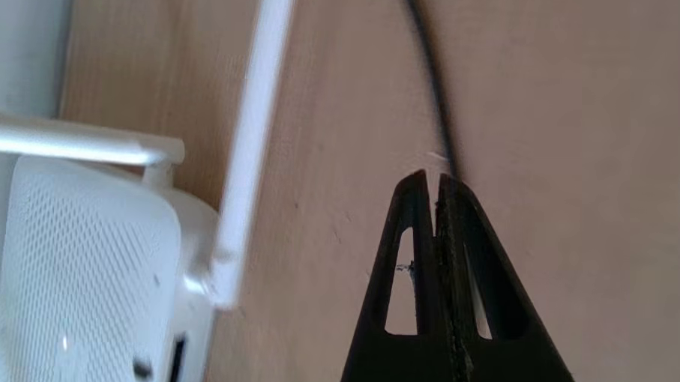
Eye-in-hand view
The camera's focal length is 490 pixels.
Input: What's the depth to pixel (558,276)?
Output: Depth: 18.1 cm.
Input: Could you check if pixel (277,280) is closer to the camera than 13 cm? Reply YES or NO.
Output: NO
Input: From the camera, how far is pixel (649,144)?
Output: Roughly 16.3 cm from the viewpoint.
Input: Which sits further from the lens, pixel (199,272) or pixel (189,186)?
Output: My answer is pixel (189,186).
